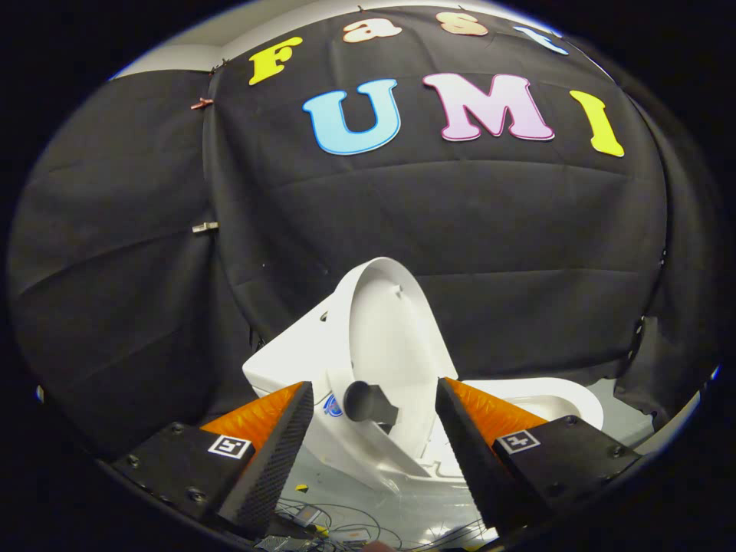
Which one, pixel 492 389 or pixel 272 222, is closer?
pixel 492 389

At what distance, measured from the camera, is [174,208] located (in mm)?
704

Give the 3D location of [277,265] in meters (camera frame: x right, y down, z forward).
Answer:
(-0.348, -0.048, 0.920)

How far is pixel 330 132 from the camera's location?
0.681 meters

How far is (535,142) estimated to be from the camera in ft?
1.686

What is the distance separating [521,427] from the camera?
78mm

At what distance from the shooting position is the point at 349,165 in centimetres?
71.0

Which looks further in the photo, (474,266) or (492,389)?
(474,266)

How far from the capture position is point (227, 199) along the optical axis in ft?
2.718

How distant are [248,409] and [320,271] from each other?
2.562 ft

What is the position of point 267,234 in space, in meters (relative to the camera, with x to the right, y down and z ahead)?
(-0.380, -0.180, 0.885)

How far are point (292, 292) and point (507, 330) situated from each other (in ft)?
2.652

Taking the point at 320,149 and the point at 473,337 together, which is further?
the point at 473,337

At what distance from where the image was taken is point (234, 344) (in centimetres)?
98.5

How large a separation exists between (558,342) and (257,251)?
1.220 metres

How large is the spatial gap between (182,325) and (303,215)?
0.681 m

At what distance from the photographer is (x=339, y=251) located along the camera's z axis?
2.703 ft

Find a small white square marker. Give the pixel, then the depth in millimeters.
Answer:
[229,446], 62 millimeters
